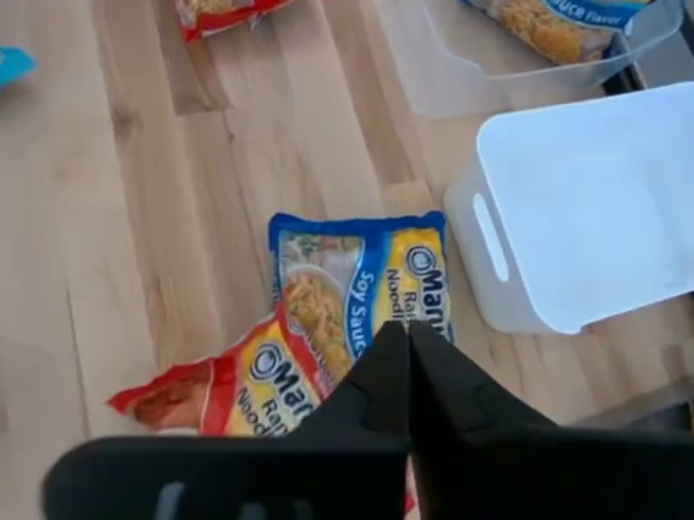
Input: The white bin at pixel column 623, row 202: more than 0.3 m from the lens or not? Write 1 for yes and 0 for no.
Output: 1
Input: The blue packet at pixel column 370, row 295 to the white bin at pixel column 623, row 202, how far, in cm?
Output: 23.9
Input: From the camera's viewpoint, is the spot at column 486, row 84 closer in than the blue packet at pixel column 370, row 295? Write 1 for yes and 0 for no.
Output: 0
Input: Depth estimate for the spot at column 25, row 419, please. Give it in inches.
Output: 10.8
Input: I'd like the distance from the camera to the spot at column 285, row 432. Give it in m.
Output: 0.257
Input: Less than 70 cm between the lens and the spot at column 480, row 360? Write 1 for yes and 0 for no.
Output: 1
